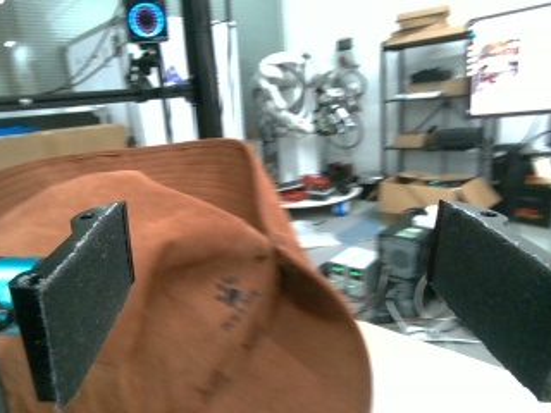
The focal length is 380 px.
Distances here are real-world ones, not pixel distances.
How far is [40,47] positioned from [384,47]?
2.44 meters

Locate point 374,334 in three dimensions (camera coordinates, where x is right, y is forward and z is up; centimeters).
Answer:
(12.3, 48.2, -16.1)

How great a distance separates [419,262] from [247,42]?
2478mm

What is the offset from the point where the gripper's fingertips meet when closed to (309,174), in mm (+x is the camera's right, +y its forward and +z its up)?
(277, 3082, 275)

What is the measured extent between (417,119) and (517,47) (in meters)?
1.86

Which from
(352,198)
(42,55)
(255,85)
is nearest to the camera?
(42,55)

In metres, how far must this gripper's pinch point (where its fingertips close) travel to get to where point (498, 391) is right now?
0.39

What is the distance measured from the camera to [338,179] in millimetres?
3325

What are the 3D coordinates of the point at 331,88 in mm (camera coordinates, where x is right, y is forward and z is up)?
(469, 3236, 1004)

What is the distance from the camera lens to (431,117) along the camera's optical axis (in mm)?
3180

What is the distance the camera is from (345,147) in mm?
3585

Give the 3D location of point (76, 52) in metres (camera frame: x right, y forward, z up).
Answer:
(-1.157, 2.069, 0.899)

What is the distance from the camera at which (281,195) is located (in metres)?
3.01

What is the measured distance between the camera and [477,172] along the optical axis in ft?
9.72

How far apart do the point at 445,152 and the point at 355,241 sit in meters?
1.20

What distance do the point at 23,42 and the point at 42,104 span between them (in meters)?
1.55

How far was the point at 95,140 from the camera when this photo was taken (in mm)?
1634

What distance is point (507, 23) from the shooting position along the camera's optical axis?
142.9cm

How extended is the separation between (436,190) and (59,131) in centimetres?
218.1

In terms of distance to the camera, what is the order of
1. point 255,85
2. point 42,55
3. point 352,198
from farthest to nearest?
1. point 352,198
2. point 255,85
3. point 42,55

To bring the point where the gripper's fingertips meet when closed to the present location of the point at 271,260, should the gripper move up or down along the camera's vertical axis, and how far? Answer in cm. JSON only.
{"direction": "down", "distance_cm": 2.9}

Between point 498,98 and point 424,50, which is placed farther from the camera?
point 424,50

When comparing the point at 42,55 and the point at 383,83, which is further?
the point at 383,83

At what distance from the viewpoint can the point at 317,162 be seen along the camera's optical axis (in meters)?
3.40

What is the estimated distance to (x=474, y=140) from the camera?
9.090 ft

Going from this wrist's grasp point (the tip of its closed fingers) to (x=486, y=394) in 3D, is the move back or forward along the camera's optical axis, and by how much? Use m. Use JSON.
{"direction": "forward", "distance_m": 0.267}

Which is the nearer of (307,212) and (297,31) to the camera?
(307,212)
